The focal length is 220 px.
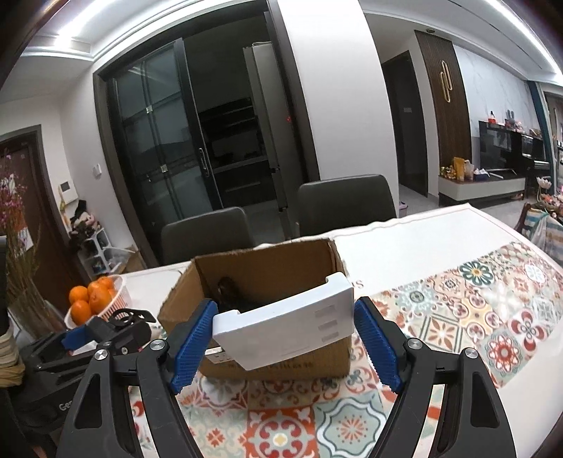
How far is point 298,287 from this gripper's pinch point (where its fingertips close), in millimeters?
234

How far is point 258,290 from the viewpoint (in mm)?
366

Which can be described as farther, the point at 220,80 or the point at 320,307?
the point at 220,80

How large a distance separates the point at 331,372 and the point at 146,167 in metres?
1.765

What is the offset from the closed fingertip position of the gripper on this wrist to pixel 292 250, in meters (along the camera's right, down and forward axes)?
(0.010, -0.025, 0.197)

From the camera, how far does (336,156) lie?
1.312 metres

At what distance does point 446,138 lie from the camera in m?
1.857

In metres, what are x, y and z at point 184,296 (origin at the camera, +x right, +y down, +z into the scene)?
(-0.150, 0.080, 0.294)

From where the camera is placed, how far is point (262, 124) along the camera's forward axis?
1.414m

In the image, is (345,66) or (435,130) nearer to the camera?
(345,66)

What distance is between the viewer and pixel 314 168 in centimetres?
135.6

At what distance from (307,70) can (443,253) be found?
50.30 inches

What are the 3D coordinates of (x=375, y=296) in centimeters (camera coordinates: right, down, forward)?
(17.6, 10.3, 38.6)

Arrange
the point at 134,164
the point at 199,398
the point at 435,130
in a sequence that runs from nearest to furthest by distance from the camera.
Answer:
the point at 199,398
the point at 134,164
the point at 435,130

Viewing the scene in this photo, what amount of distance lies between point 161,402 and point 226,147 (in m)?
3.573

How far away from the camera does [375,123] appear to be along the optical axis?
1205 mm

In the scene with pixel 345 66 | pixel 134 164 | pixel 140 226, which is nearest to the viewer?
pixel 345 66

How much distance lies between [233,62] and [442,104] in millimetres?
2786

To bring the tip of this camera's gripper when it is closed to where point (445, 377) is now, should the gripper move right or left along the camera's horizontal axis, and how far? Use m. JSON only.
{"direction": "right", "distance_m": 0.057}

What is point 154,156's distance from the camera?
1336 millimetres

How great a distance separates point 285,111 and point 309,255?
140.4 centimetres

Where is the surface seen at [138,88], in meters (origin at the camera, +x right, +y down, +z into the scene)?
(-1.134, -1.186, 1.061)

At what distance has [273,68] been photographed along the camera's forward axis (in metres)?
1.184

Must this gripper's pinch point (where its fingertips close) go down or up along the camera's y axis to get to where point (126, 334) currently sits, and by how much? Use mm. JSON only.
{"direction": "down", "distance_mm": 26}

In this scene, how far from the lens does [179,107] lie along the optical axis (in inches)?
46.76

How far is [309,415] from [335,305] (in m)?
0.229
